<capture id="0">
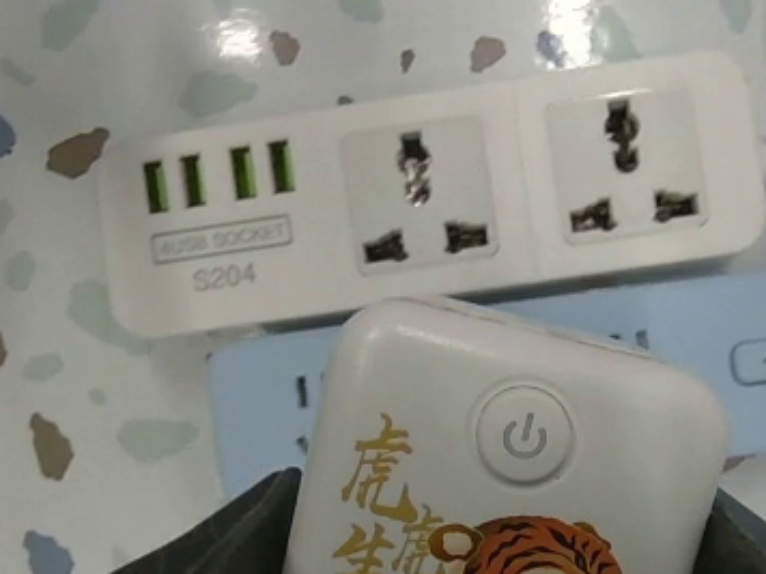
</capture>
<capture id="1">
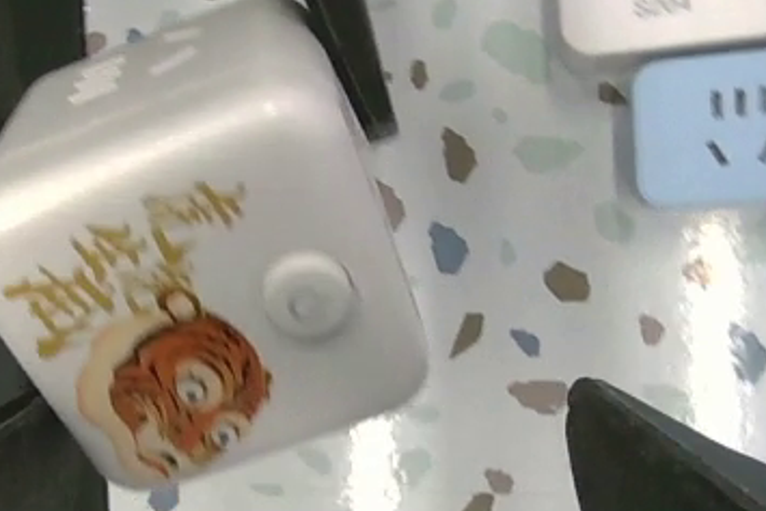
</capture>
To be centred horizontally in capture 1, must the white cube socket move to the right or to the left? Right.
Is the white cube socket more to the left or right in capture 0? Right.
